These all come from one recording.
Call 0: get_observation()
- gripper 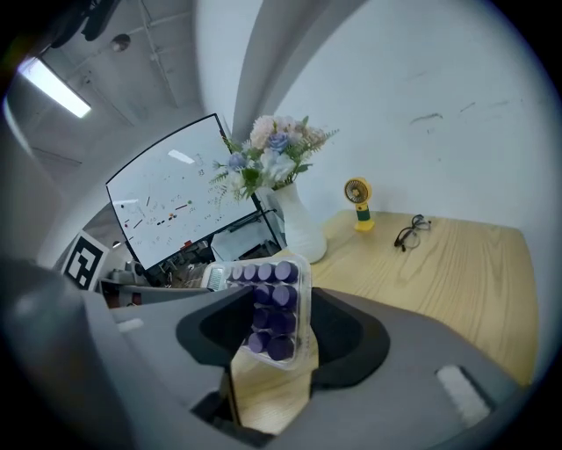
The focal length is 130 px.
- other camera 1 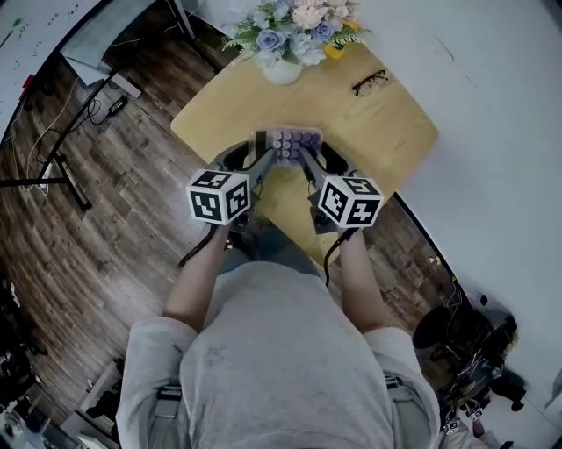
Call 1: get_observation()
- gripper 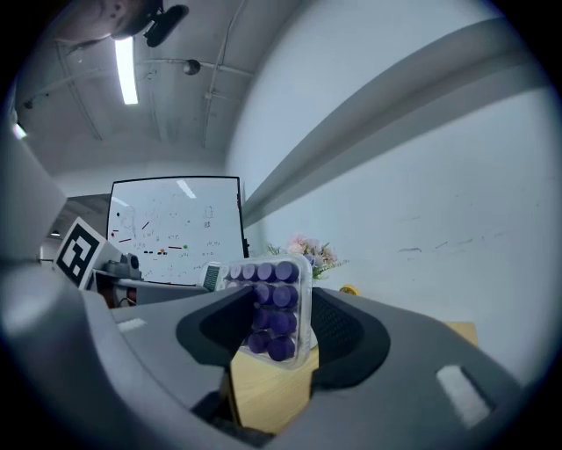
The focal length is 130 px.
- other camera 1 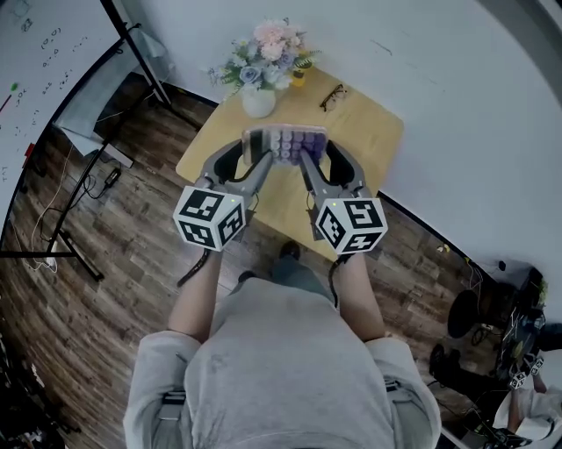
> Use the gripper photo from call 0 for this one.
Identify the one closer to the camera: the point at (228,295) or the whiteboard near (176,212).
point at (228,295)
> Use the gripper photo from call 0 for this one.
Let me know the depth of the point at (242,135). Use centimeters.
97.0
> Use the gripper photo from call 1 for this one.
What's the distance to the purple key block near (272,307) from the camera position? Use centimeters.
9.5
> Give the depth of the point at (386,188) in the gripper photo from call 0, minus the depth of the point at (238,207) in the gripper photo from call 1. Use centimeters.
-73.3
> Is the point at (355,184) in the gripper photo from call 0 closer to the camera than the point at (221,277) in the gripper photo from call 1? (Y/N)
N
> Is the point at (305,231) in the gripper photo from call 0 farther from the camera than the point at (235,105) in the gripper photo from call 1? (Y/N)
N
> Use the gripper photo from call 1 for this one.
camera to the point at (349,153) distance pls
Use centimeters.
47.1
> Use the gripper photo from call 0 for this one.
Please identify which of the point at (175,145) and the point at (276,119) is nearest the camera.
point at (276,119)
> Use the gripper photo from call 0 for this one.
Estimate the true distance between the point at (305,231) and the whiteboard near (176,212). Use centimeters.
100.8
